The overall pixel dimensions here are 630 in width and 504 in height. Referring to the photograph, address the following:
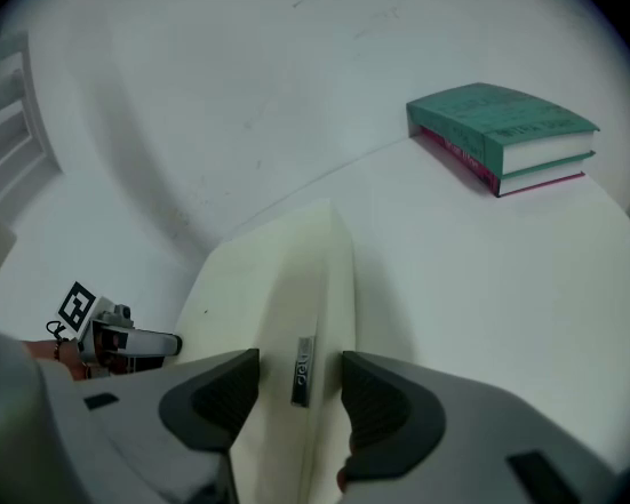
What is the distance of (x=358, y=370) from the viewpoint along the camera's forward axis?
0.233 ft

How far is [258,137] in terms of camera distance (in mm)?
320

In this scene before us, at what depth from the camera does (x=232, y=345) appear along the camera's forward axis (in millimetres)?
104

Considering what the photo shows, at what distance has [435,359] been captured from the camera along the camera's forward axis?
0.102 meters

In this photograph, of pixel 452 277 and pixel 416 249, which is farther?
pixel 416 249

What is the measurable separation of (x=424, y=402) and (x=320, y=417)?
0.174ft

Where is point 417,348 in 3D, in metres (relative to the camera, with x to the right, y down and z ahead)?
(0.082, 0.073, 0.114)

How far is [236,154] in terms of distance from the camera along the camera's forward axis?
0.347m

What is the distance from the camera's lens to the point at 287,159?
0.355 metres

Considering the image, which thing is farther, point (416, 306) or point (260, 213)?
point (260, 213)

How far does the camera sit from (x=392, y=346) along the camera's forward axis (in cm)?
12.5

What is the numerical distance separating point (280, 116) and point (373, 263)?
0.323 meters

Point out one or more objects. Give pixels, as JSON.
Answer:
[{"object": "book", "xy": [503, 136]}]

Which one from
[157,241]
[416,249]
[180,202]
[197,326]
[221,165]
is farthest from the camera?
[157,241]

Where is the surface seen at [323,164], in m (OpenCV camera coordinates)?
(0.020, -0.193, 0.359)

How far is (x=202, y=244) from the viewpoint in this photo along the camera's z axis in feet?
1.934

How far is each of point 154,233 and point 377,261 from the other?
838 millimetres

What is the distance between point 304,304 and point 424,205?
0.185m
